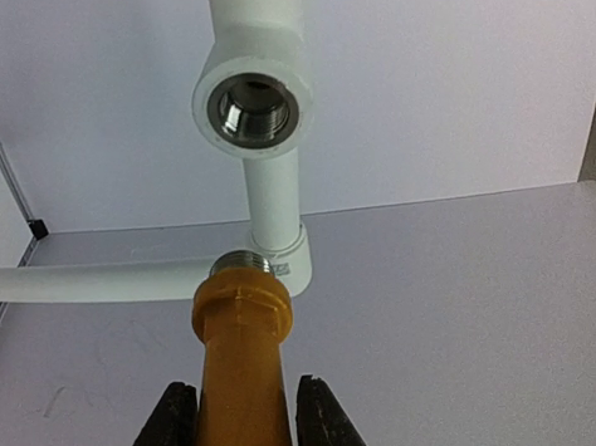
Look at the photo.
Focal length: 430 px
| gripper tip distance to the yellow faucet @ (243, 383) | 0.014 m |
